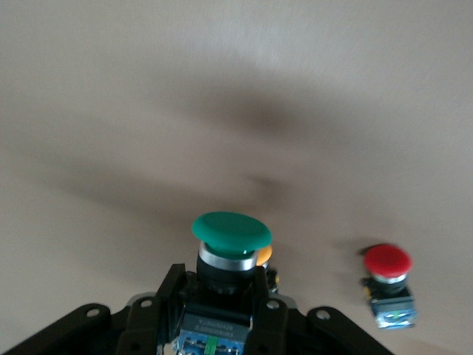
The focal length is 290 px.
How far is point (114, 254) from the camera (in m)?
0.310
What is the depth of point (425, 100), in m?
0.224
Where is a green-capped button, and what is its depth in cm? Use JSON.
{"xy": [232, 233], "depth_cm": 13.9}
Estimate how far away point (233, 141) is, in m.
0.252
